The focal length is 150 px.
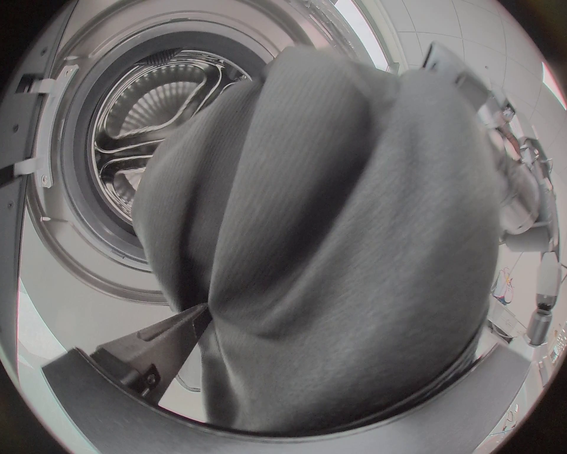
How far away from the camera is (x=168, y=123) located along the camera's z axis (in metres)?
0.28

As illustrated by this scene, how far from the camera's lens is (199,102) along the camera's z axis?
301 millimetres
